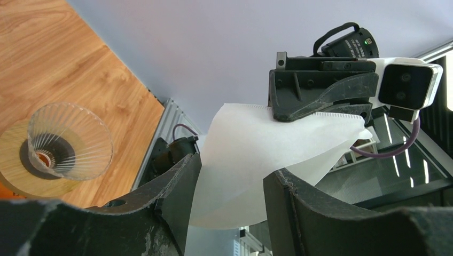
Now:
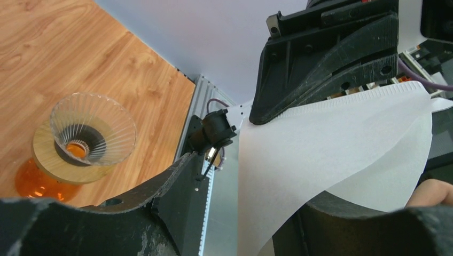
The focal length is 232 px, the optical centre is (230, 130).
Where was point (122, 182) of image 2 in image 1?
[77, 200]
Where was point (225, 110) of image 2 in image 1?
[196, 137]
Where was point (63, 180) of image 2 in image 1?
[23, 192]
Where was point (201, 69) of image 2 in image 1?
[172, 93]
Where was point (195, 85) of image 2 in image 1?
[164, 108]
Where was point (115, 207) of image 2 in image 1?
on the gripper
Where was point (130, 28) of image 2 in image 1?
[107, 42]
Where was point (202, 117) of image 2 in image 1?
[168, 141]
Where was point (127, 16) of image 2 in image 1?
[106, 31]
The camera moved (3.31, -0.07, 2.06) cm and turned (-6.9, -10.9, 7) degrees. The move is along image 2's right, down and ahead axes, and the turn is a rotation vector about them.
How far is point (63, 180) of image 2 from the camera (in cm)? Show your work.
In image 1: (23, 192)
Lens distortion: small
Without the rotation = (23, 192) rotated by (6.9, 10.9, -7) degrees = (101, 175)
Shift in x = 101 - 63 = 38 px
Pixels from centre = 101 - 230 = -129 px
Depth = (focal length * move right - pixels from centre * move ahead) / shift = (232 * 3.31 - (-129) * 2.06) / 38 = (767.92 - (-265.74)) / 38 = 1033.66 / 38 = 27.2 cm
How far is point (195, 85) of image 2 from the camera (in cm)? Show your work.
In image 1: (164, 108)
Lens distortion: small
Without the rotation = (164, 108) rotated by (6.9, 10.9, -7) degrees = (205, 86)
Shift in x = 205 - 195 = 10 px
Pixels from centre = 205 - 230 = -25 px
Depth = (focal length * move right - pixels from centre * move ahead) / shift = (232 * 3.31 - (-25) * 2.06) / 10 = (767.92 - (-51.5)) / 10 = 819.42 / 10 = 81.9 cm
